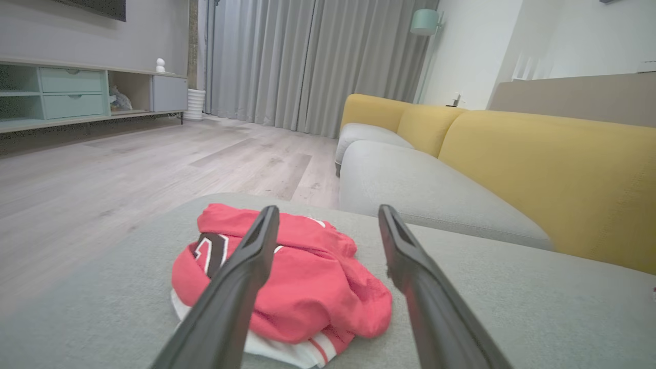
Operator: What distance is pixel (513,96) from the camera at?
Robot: Around 59.2 in
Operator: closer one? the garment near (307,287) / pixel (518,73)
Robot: The garment near (307,287)
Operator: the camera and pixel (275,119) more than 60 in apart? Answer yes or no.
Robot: Yes
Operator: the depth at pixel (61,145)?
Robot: Around 59.6 in
